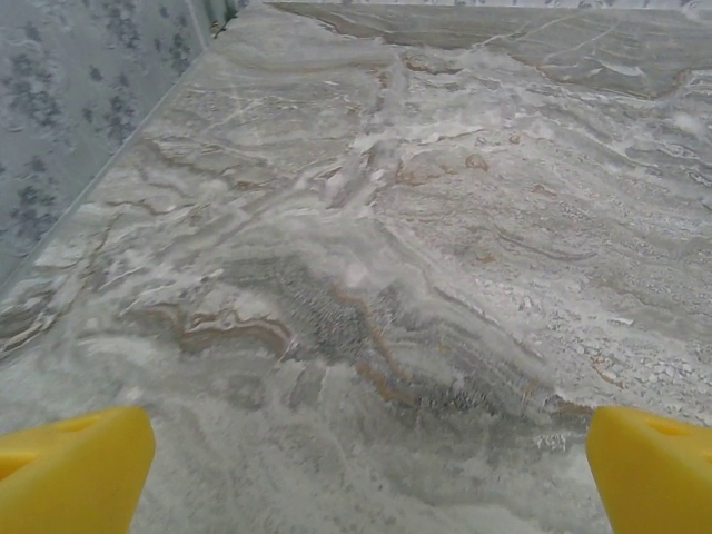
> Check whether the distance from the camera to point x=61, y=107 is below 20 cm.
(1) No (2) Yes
(1) No
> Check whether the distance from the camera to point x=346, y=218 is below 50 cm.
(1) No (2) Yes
(2) Yes
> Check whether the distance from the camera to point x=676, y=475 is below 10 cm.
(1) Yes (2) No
(1) Yes
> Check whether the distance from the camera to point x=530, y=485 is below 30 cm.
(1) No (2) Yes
(2) Yes
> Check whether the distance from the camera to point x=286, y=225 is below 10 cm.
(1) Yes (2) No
(2) No
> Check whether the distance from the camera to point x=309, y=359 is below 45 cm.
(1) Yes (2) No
(1) Yes
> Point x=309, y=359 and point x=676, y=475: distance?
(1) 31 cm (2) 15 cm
(2) 15 cm
